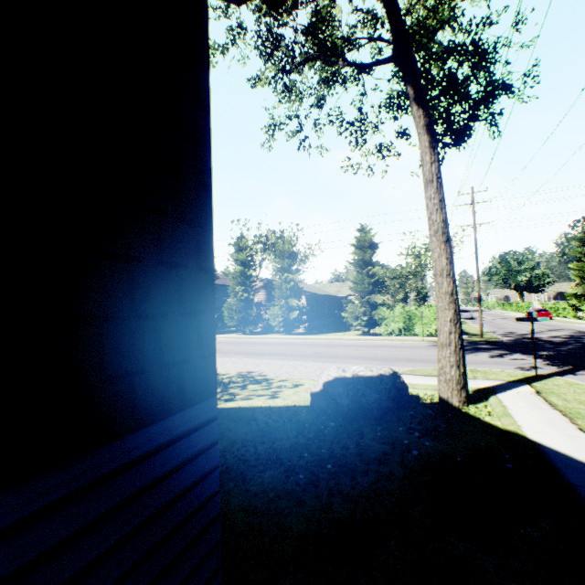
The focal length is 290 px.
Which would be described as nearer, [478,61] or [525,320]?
[478,61]

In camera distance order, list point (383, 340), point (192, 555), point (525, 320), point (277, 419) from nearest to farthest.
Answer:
1. point (192, 555)
2. point (277, 419)
3. point (525, 320)
4. point (383, 340)

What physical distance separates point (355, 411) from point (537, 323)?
39.6 metres

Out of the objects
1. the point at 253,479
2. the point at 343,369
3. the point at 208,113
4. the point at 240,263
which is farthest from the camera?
the point at 240,263

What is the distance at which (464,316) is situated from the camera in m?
46.0

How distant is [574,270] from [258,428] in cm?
4882

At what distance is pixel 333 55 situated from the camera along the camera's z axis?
10219 millimetres

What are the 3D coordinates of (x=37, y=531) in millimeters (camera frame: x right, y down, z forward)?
(-954, 893, 1093)

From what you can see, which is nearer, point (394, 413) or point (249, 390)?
point (394, 413)

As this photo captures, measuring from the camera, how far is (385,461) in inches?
227

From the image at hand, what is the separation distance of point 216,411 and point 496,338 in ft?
84.9

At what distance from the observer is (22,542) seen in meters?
1.05

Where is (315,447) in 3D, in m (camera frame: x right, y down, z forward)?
(0.51, 3.36, 6.34)

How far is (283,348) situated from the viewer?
70.5 ft

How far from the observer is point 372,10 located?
1286 centimetres

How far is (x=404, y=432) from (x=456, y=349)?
3188 millimetres

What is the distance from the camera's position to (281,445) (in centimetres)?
657

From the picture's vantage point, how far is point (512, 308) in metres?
65.6

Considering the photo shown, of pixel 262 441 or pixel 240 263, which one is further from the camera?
pixel 240 263

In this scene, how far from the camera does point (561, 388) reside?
9.55 metres

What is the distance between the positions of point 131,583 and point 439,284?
30.6 feet

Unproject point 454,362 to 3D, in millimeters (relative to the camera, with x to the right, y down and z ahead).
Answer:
(4767, 2054, 8594)

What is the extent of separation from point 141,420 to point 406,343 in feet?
75.5
